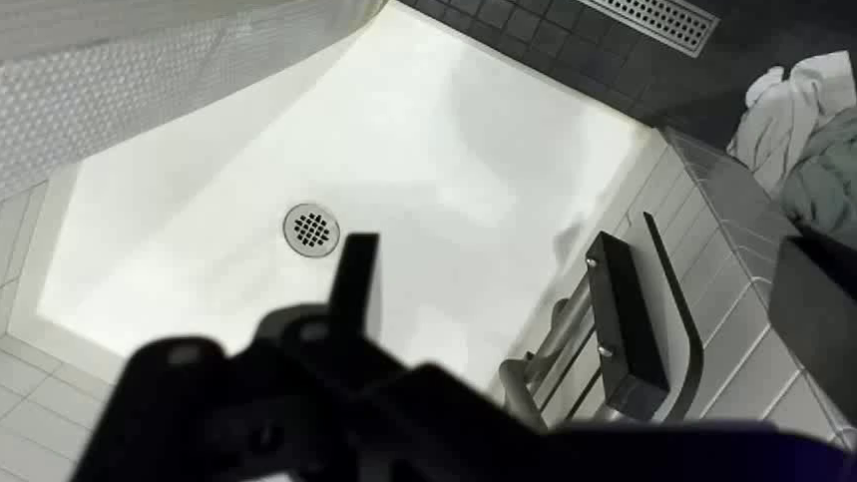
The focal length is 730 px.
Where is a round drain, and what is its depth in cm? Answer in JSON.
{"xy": [311, 229], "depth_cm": 146.9}
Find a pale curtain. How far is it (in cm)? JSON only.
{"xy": [54, 48], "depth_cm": 44.9}
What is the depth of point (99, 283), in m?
1.590
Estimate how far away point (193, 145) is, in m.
1.466
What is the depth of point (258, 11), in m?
0.725
